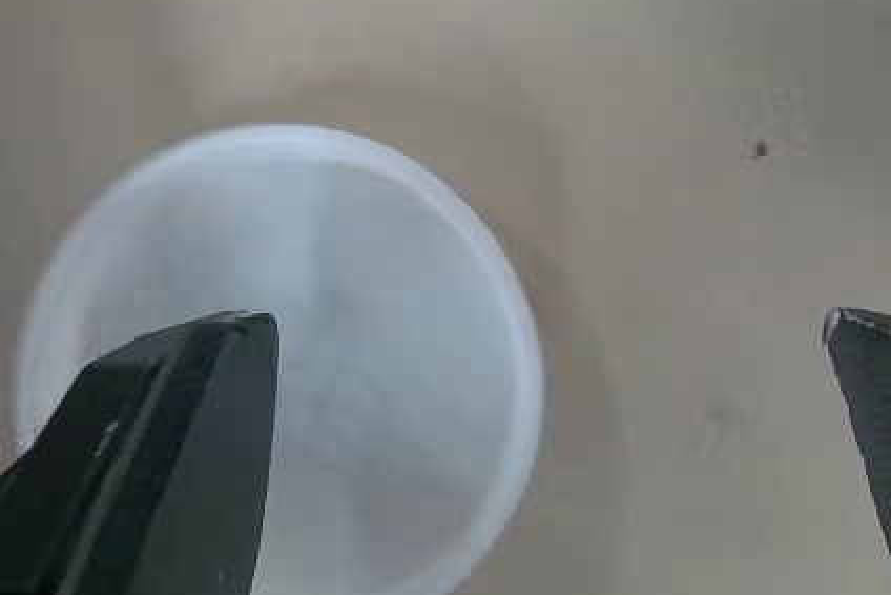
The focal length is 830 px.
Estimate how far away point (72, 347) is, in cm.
10.7
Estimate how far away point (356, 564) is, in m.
0.11
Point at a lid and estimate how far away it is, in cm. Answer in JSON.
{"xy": [324, 381], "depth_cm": 11.0}
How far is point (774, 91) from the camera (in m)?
0.12
